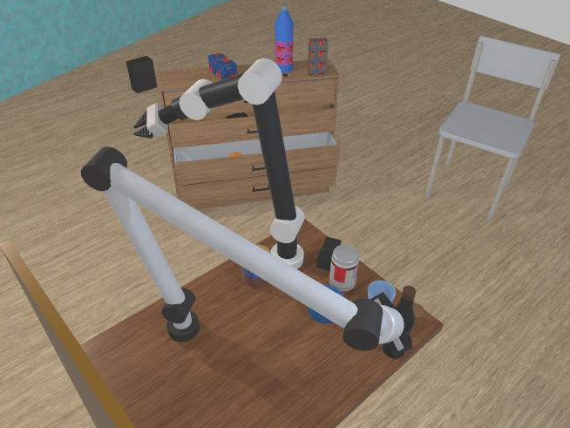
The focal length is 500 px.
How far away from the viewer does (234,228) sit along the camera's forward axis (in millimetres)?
2730

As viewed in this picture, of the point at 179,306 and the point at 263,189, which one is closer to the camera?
the point at 179,306

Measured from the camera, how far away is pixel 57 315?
0.87 meters

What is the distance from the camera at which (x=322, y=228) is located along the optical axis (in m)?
2.74

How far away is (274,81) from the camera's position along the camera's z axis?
44.31 inches

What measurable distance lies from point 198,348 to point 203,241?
0.46 meters

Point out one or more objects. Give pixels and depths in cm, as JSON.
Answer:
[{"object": "block", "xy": [327, 253], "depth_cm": 147.5}, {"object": "jar", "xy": [344, 267], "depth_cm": 134.0}]

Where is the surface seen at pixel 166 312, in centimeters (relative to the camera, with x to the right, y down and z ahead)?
(-28.7, 24.0, 121.7)

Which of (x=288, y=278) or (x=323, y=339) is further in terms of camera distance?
(x=323, y=339)

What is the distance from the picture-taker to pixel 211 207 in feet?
9.39

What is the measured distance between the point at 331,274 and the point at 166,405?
0.55 m

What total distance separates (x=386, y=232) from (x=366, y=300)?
191.1 centimetres

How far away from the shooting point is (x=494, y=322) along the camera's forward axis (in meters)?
2.26

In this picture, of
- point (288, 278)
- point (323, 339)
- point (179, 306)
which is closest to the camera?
point (288, 278)

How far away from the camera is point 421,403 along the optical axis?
6.441 ft

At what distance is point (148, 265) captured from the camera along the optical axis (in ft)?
3.70

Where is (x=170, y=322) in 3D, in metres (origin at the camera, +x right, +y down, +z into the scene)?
(-0.294, 0.280, 1.285)

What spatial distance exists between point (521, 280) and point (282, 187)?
5.662 feet
